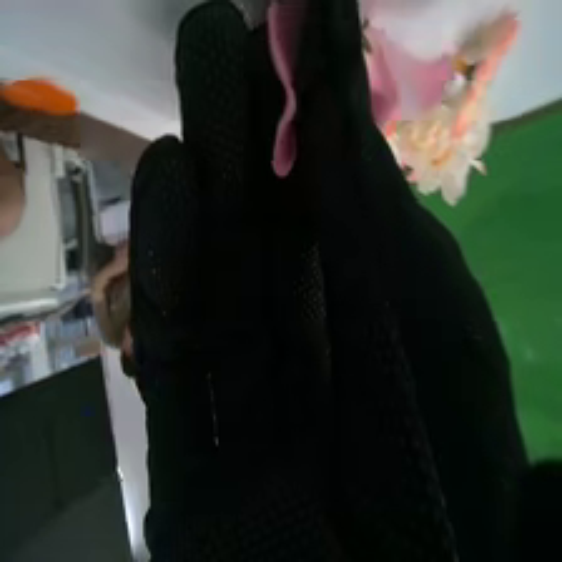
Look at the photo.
[request] Need depth of pixel (477, 81) from the camera. Use meters. Round it. Answer in a sentence.
[reply] Looking through the camera, pixel (477, 81) is about 0.15 meters away.
[request] Need depth of pixel (111, 525) from the camera. Use meters. Round it. Answer in a sentence.
[reply] Looking through the camera, pixel (111, 525) is about 0.61 meters away.
[request] Need depth of pixel (116, 324) from the camera. Use meters. Round it. Answer in a sentence.
[reply] Looking through the camera, pixel (116, 324) is about 2.16 meters away.
[request] Need depth of pixel (31, 510) from the camera. Use meters. Round it. Answer in a sentence.
[reply] Looking through the camera, pixel (31, 510) is about 0.50 meters away.
[request] Need depth of pixel (480, 48) from the camera. Use meters. Round it. Answer in a sentence.
[reply] Looking through the camera, pixel (480, 48) is about 0.14 meters away.
[request] Need depth of pixel (121, 134) from the camera. Use meters. Round it. Answer in a sentence.
[reply] Looking through the camera, pixel (121, 134) is about 0.12 meters away.
